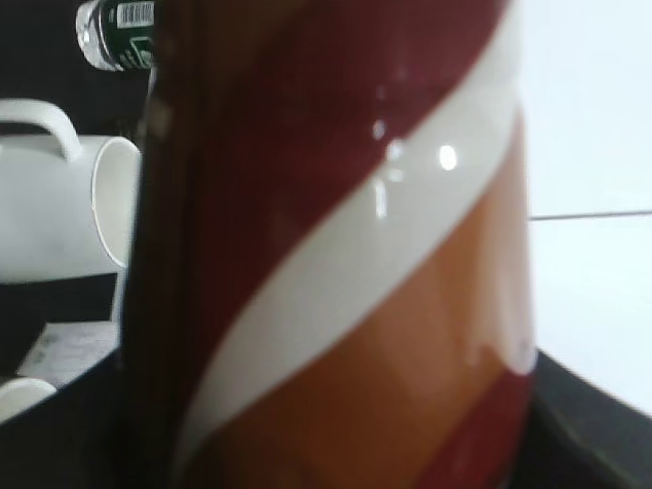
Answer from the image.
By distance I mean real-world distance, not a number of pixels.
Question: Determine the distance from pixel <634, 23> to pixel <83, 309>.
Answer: 0.578 metres

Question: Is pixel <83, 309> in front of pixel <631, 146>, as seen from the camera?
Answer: yes

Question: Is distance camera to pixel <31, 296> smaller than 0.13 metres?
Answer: no

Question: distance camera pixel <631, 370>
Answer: 0.531 metres

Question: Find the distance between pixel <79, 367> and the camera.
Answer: 0.265 metres

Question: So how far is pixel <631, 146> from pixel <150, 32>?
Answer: 0.478 metres

